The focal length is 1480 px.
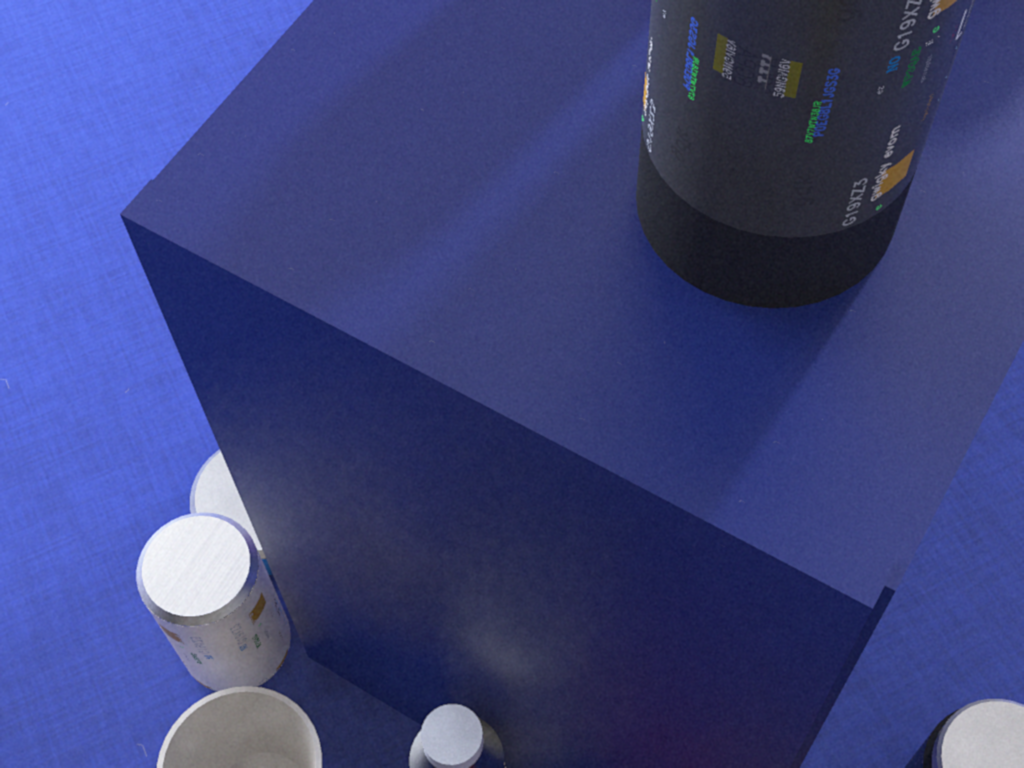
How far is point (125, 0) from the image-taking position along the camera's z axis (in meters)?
1.169

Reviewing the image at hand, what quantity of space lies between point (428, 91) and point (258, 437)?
170mm

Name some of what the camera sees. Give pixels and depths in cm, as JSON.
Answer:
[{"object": "can", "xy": [214, 601], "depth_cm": 78.8}]

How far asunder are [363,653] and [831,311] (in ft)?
1.371

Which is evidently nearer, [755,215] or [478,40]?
[755,215]

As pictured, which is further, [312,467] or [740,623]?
[312,467]

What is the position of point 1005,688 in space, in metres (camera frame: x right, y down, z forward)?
(0.293, 0.181, 0.880)

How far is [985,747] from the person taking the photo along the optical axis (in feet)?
2.443

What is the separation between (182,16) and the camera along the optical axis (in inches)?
45.66

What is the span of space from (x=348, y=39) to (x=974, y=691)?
1.855 feet

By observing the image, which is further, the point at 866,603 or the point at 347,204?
the point at 347,204

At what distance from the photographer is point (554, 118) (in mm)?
522

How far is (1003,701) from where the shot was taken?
2.481ft

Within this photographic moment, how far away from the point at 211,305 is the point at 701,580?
196mm

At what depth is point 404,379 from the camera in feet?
1.588

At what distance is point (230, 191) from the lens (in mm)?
510

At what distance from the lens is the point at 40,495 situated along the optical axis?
3.140 feet

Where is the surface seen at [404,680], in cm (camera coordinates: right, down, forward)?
(-5.9, 16.2, 81.1)
